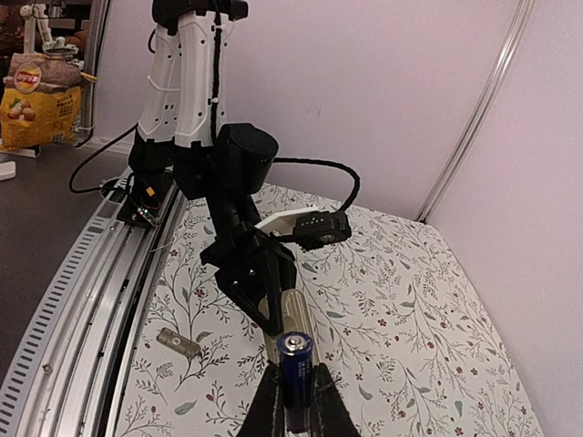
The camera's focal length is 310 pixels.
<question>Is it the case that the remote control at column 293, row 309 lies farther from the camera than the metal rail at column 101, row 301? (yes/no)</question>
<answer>No.</answer>
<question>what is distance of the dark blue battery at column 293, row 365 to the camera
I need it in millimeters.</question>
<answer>Roughly 81 millimeters from the viewpoint.</answer>
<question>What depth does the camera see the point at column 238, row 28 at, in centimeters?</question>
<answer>60.6 centimeters from the camera.</answer>
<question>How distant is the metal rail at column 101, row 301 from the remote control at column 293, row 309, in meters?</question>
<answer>Looks like 0.286 meters.</answer>
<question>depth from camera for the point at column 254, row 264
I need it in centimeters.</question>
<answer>Close to 29.6 centimeters.</answer>
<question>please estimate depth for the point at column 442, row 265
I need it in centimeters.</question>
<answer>Looks like 73.0 centimeters.</answer>
